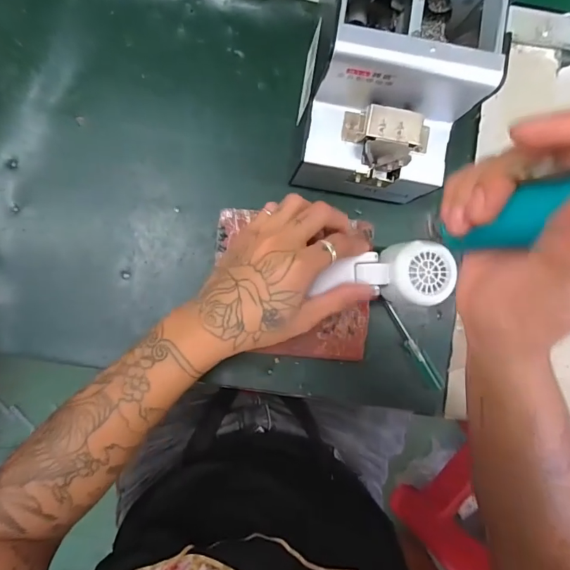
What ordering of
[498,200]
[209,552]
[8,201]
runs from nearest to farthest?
[498,200]
[209,552]
[8,201]

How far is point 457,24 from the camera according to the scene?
1.155 ft

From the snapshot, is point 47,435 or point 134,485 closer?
point 47,435

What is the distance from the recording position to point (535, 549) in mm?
315

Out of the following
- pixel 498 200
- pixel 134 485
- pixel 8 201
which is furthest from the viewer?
pixel 134 485

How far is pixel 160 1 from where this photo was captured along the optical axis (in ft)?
1.312

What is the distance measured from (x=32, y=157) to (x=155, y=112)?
0.132 meters

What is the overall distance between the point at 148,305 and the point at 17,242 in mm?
138

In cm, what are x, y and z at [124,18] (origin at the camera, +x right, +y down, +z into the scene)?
(-16.6, -27.3, 39.7)

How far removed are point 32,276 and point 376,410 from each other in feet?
1.470

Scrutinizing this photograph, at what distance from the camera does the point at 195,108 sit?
0.408 meters

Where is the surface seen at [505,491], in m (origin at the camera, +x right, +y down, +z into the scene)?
(0.158, 0.150, 0.322)

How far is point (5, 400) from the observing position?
107.5cm

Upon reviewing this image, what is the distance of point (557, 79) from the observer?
0.465 metres

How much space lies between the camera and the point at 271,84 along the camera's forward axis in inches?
16.58

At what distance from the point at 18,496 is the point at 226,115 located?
0.381 meters

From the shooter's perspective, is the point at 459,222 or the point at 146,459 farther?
the point at 146,459

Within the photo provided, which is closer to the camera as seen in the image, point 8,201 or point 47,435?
point 47,435

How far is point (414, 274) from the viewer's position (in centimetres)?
36.5

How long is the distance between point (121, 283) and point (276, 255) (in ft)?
0.588

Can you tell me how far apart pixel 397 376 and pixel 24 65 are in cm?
49.2

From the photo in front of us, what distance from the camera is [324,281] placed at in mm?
351

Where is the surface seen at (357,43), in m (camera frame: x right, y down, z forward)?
(0.049, -0.169, 0.285)
